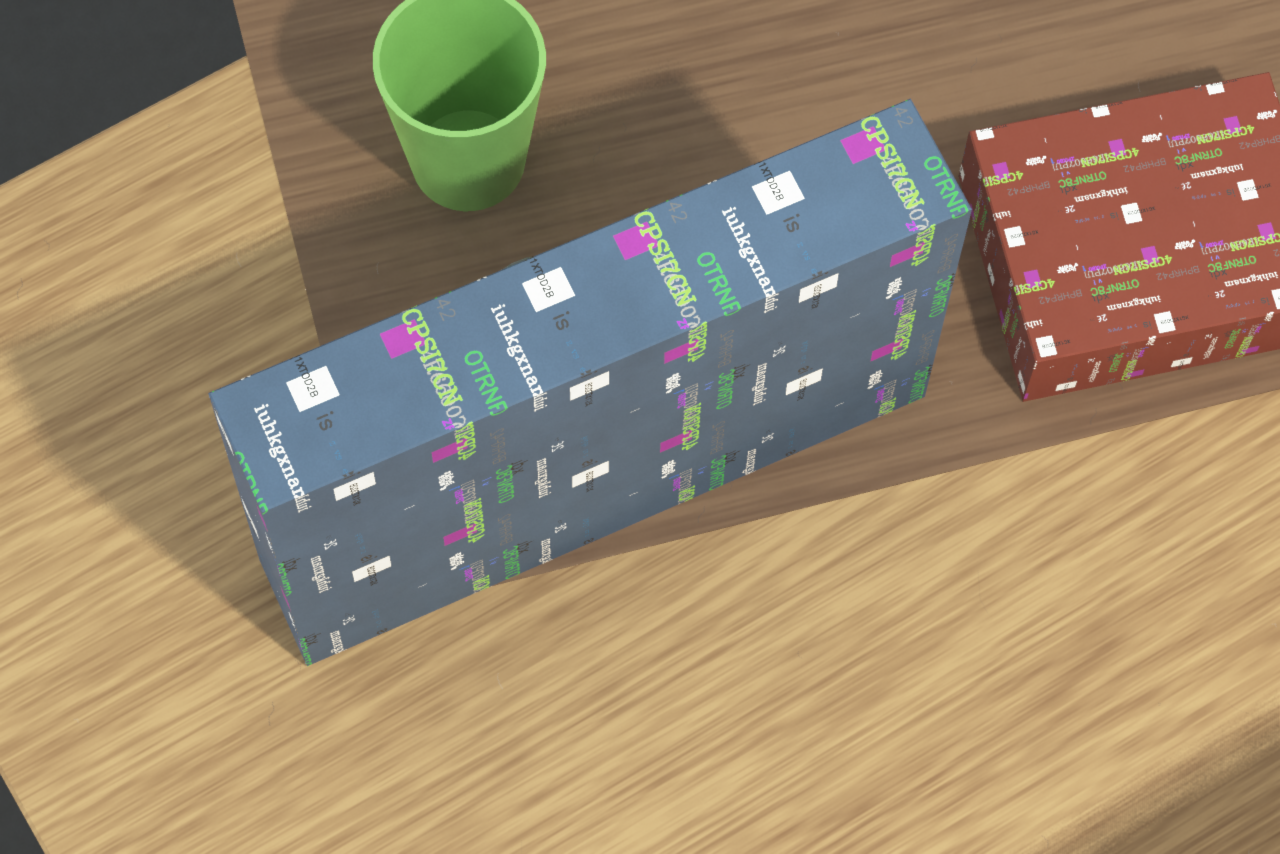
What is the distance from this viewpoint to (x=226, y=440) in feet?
4.22

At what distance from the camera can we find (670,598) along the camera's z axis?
1.46m

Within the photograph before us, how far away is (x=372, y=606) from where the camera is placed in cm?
141.0

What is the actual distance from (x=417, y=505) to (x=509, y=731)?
15.6 cm

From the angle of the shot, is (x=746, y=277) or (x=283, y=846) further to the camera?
(x=283, y=846)

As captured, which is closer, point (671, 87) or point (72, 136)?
point (671, 87)

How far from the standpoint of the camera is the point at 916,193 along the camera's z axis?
1.30 metres

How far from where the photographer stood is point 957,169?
153.6 cm

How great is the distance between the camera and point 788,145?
1.54 meters

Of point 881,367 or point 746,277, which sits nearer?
point 746,277

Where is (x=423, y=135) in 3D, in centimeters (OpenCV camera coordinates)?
(-9.6, -12.9, 143.3)

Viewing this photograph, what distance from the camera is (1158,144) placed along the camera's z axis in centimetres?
148.7

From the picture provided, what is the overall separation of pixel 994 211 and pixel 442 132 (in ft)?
0.83

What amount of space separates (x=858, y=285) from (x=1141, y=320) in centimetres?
19.0

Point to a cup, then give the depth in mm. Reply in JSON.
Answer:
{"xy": [462, 90], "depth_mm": 1524}

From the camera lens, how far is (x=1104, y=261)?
4.808ft

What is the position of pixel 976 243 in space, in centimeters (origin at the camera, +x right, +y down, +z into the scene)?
(15.8, -8.6, 152.2)

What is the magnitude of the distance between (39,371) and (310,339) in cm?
12.5
